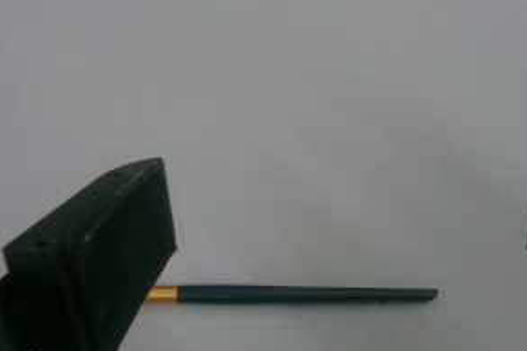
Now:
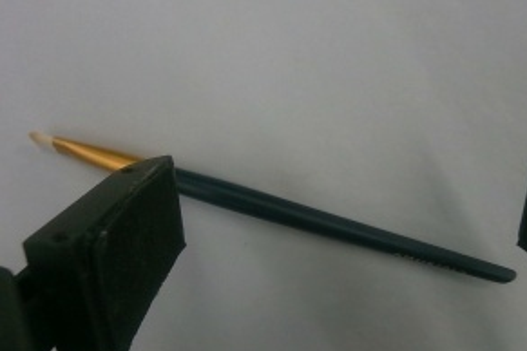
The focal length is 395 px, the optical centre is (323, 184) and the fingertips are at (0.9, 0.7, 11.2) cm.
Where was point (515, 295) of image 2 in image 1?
[446, 308]
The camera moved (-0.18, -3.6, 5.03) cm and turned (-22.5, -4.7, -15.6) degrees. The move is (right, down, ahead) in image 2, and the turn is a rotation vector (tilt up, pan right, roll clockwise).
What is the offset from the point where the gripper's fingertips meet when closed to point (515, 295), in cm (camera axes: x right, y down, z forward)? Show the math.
Match in image 1: (446, 308)
Lens distortion: small
Without the rotation = (446, 308) rotated by (22.5, 4.7, 15.6) degrees = (458, 183)
Disparity in y = 183 - 295 = -112 px
Pixels from centre = 183 - 184 = -1 px
Depth = (focal length × move down - pixels from centre × move ahead) / disparity = (395 × (-3.6) - (-1) × 5.03) / (-112) = (-1422 - (-5.03)) / (-112) = -1416.97 / (-112) = 12.7 cm
Right of the camera = (x - centre x) × depth / focal length = (515 - 323) × 12.7 / 395 = 6.2 cm
Down from the camera = (y - centre y) × depth / focal length = (295 - 184) × 12.7 / 395 = 3.6 cm
Offset = (right, down, depth) - fingertips = (6.2, 3.6, 12.7) - (0.9, 0.7, 11.2) = (5.3, 2.9, 1.5) cm
Between the fingers? no
